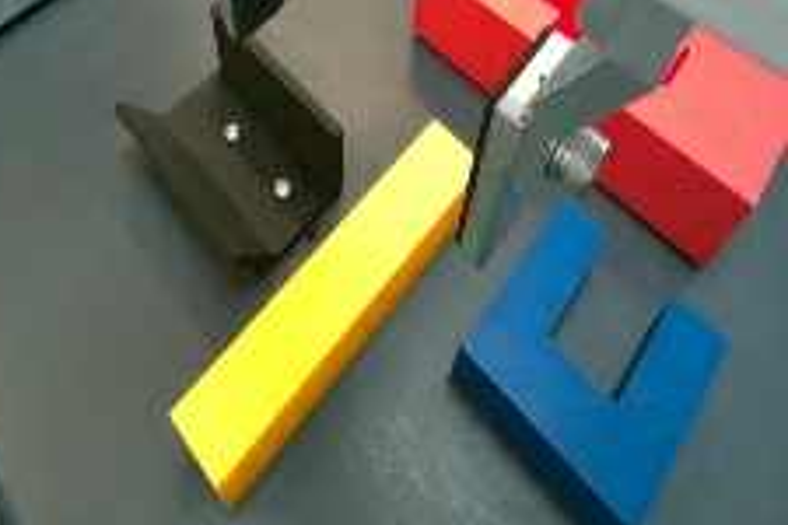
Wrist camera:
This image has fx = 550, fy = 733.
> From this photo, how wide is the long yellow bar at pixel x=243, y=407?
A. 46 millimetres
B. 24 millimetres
A
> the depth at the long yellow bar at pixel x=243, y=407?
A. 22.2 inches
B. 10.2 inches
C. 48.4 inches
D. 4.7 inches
B
